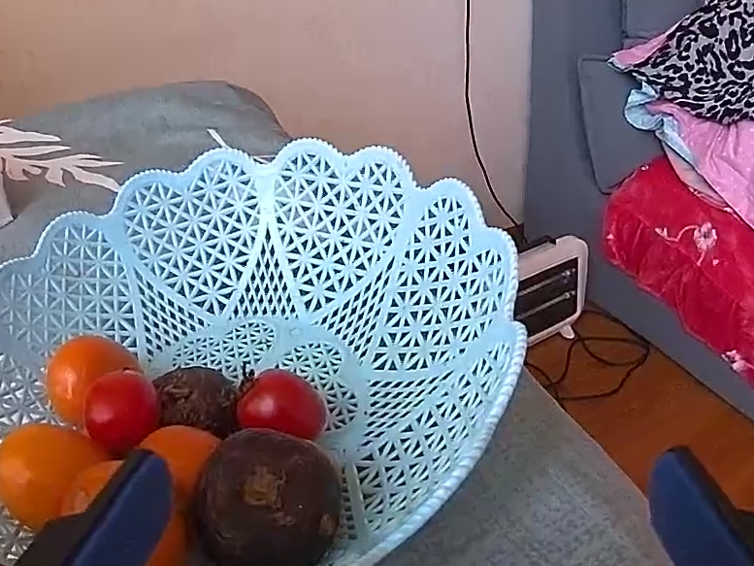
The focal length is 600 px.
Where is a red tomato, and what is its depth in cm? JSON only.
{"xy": [278, 403], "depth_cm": 18.6}
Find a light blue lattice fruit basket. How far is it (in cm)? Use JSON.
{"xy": [316, 262], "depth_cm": 26.2}
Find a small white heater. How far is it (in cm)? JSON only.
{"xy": [554, 271], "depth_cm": 131.8}
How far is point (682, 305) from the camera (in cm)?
120.3
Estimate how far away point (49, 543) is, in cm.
7.2
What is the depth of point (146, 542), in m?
0.093
